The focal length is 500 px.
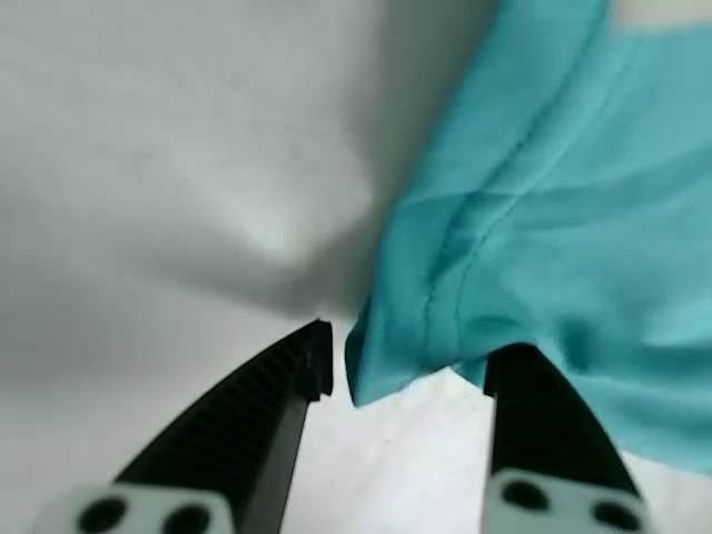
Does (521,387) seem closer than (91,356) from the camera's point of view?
Yes

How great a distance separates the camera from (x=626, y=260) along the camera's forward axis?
0.384 feet

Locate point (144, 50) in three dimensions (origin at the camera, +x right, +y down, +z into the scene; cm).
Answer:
(-3.6, -3.7, 8.7)

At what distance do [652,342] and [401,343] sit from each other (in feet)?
0.213

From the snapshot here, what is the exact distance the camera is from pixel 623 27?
87mm

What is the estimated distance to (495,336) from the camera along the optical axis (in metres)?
0.121

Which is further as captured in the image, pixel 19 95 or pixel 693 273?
pixel 693 273

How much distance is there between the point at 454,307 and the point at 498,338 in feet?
0.046

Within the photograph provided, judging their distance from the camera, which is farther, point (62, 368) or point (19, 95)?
point (62, 368)

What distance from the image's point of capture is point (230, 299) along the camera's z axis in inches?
4.75

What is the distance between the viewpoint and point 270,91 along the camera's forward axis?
0.301ft

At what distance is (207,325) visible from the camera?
125 millimetres

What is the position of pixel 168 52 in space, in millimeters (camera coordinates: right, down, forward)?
(-32, -37, 87)

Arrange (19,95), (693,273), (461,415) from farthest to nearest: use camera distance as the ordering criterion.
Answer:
(461,415)
(693,273)
(19,95)

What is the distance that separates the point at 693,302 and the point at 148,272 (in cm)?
13.0

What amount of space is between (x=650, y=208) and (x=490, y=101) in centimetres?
4.5

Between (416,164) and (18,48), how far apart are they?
2.91 inches

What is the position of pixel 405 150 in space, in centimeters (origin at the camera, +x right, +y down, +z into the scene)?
(1.0, -2.3, 10.0)

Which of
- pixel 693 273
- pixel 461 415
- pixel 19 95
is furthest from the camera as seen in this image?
pixel 461 415

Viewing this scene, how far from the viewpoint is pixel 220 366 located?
134 mm

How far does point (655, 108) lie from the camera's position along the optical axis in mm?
96

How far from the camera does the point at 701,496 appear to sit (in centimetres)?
19.1

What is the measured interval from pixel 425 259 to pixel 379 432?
0.068m
